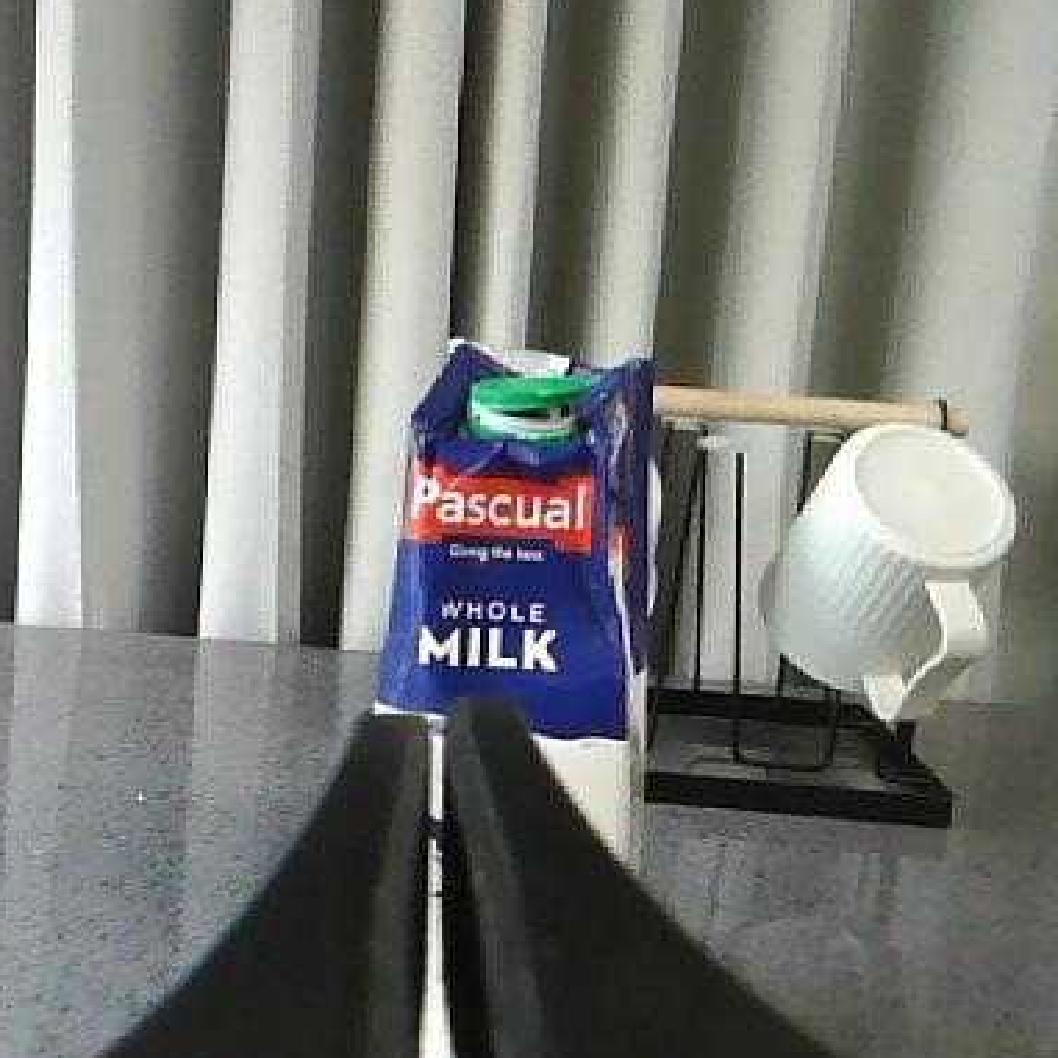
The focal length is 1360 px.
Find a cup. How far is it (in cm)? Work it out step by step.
Pixel: (887, 553)
Edges: (828, 683), (971, 452)
Apparent size = sqrt((971 - 828)^2 + (683 - 452)^2) = 272 px
Actual size ≈ 11.8 cm
Distance from the camera = focal length * actual size / apparent size = 1360 * 11.8 / 272 = 59.0 cm
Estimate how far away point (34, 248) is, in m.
0.768
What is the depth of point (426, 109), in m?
0.753
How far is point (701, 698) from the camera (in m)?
0.716
